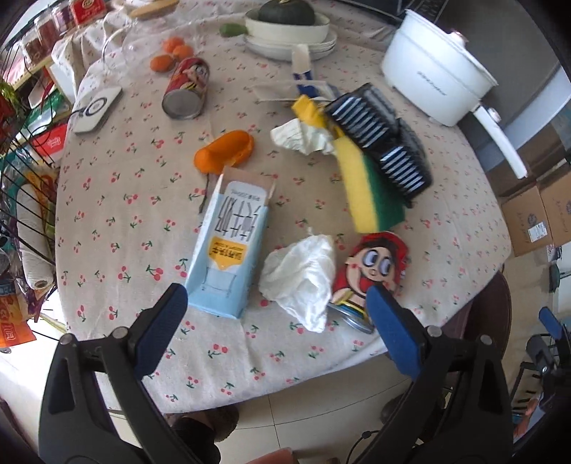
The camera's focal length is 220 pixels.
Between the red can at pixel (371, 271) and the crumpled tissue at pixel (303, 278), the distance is 2.2 in.
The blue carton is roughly 1.9 in across.
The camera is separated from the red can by 6.3 in.
